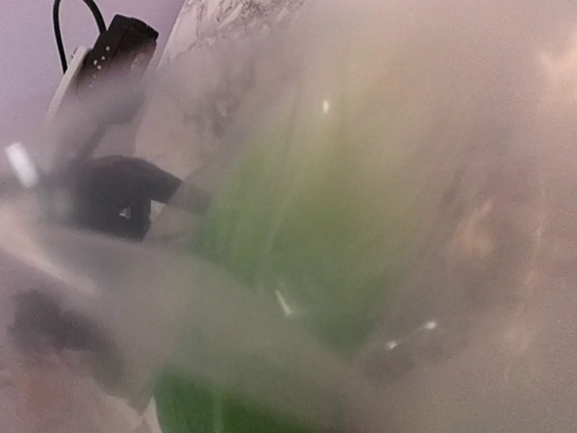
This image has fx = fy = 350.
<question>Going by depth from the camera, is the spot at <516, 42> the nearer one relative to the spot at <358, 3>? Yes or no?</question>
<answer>yes</answer>
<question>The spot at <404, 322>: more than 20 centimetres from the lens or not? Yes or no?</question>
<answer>no</answer>
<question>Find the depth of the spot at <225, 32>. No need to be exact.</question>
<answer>approximately 33 centimetres</answer>
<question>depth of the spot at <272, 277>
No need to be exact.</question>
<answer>approximately 17 centimetres</answer>
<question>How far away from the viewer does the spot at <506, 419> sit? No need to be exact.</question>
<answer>approximately 9 centimetres</answer>
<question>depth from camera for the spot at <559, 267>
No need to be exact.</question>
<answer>approximately 9 centimetres</answer>
